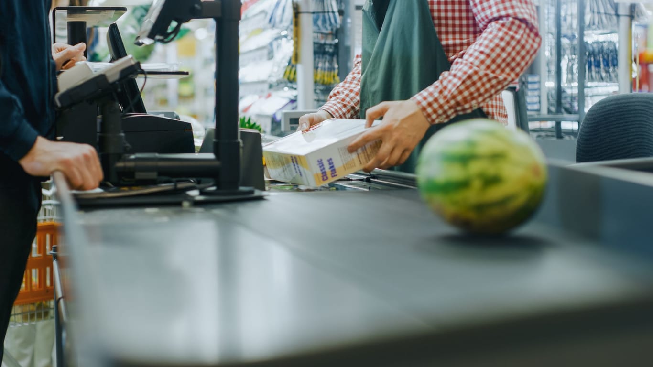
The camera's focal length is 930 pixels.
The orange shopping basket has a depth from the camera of 2.7 m.
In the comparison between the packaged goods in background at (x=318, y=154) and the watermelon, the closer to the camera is the watermelon.
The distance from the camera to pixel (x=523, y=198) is 1.5 m.
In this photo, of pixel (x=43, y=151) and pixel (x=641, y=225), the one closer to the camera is pixel (x=641, y=225).
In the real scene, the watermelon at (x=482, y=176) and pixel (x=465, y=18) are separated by 1.0 m, point to point.
